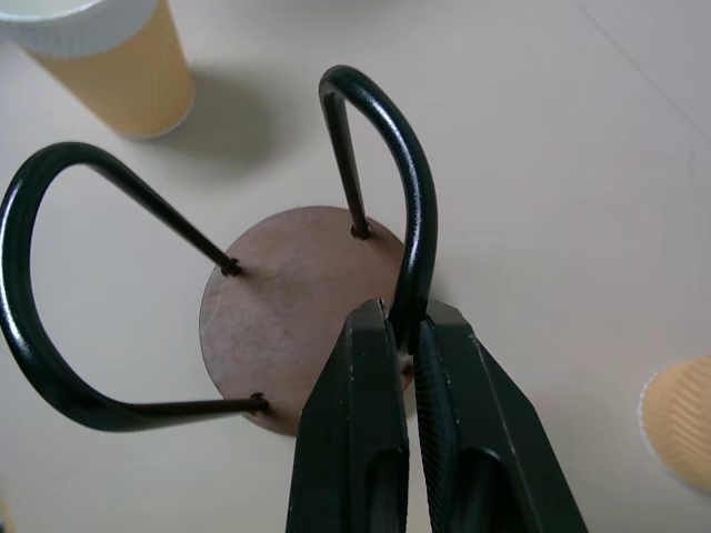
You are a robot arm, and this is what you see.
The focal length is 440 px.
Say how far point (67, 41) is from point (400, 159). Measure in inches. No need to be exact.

Best guess: 6in.

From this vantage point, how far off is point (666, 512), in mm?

Looks like 203mm.

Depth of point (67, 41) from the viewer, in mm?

Approximately 172mm.

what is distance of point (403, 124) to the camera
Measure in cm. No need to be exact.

It's roughly 9cm from the lens.

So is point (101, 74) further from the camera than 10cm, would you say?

yes

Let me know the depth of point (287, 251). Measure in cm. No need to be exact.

Somewhere near 18cm.

